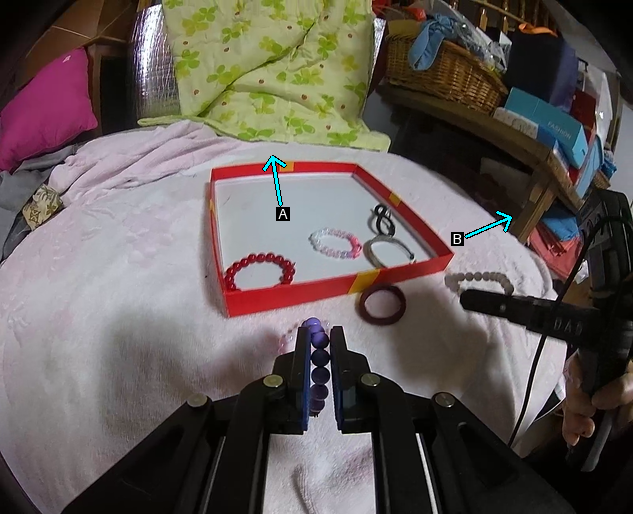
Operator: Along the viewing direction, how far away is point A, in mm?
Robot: 500 millimetres from the camera.
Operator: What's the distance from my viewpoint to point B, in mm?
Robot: 661 millimetres, roughly.
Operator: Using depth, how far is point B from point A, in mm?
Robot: Looks like 827 millimetres.
